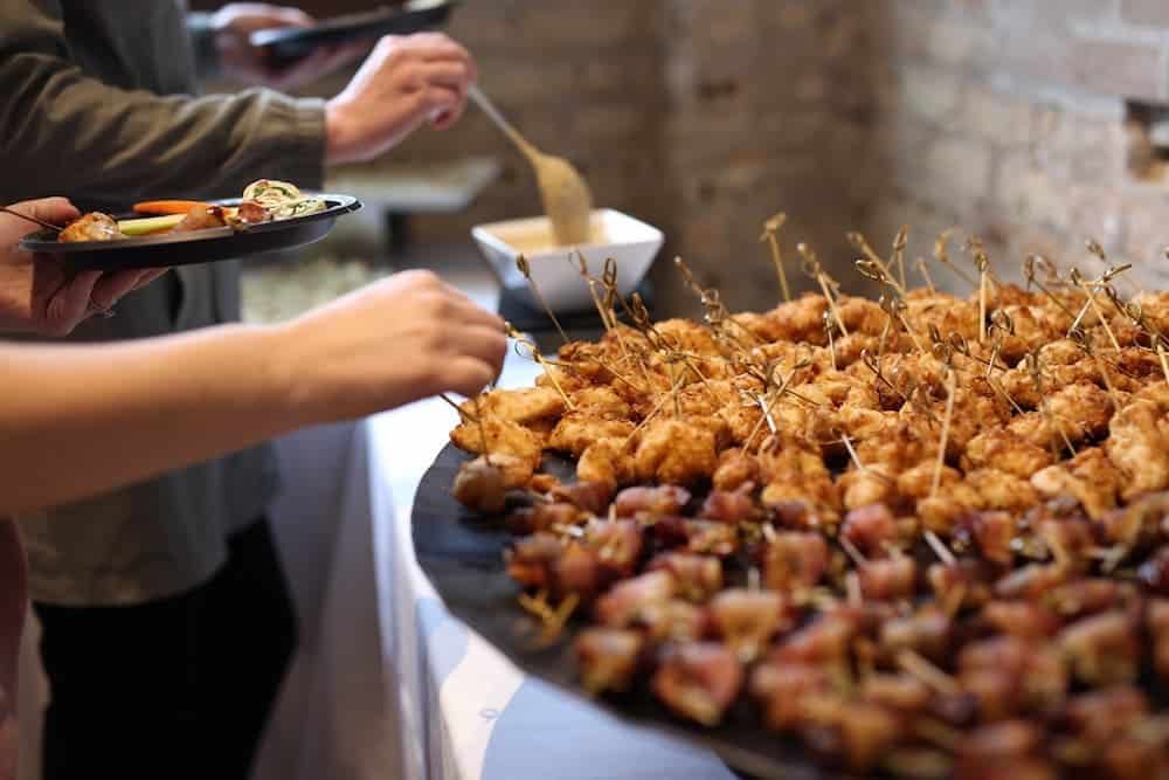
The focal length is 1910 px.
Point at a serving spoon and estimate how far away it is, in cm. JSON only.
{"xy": [550, 180], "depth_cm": 165.4}
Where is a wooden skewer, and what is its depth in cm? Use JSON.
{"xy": [945, 433], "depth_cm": 106.8}
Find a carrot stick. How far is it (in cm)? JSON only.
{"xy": [167, 206], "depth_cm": 127.2}
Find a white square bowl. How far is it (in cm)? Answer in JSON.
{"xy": [562, 260], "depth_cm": 155.9}
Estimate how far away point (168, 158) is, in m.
1.455
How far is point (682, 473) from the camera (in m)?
1.102
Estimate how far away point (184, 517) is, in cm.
158.0
